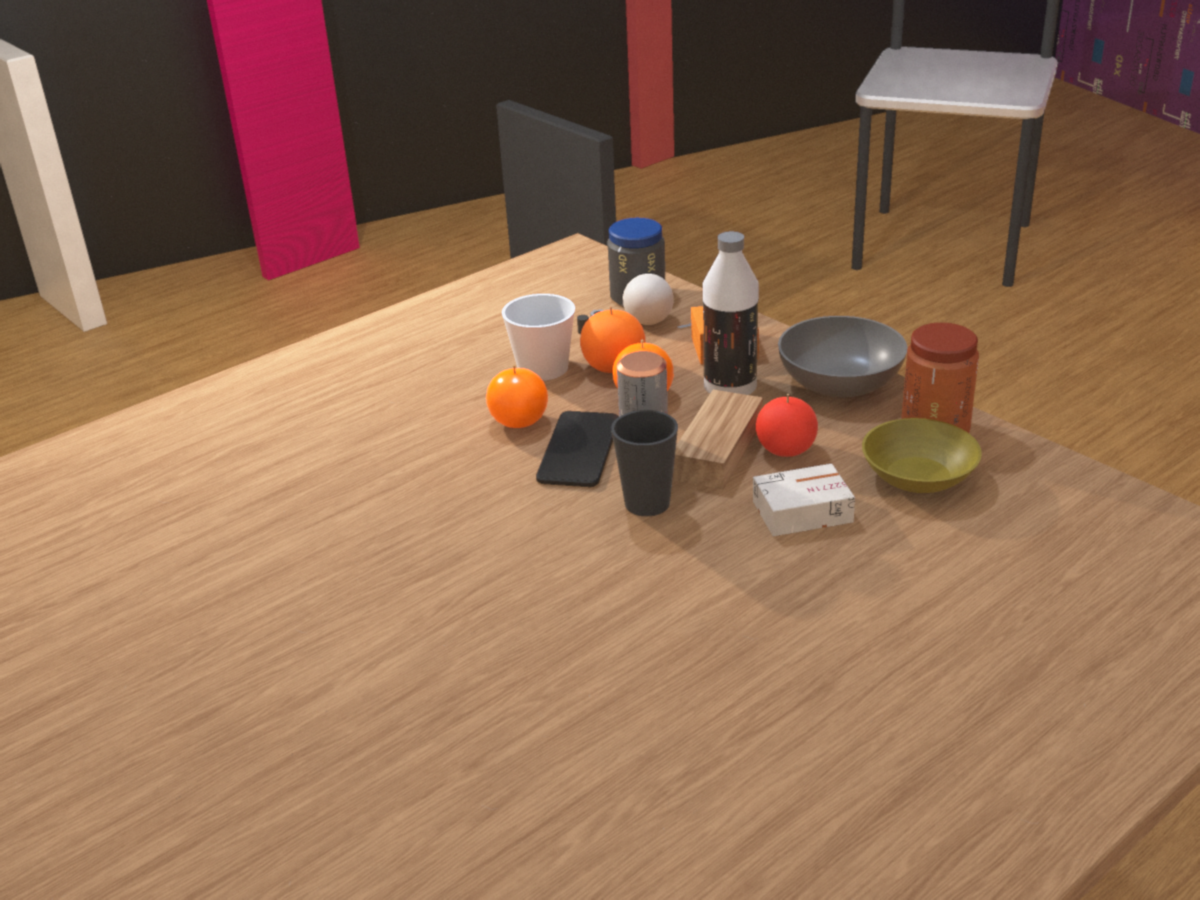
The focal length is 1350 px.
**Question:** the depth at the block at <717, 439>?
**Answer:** 1.49 m

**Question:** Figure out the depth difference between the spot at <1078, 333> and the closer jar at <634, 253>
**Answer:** 1.37 m

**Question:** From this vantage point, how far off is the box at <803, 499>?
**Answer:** 1.39 m

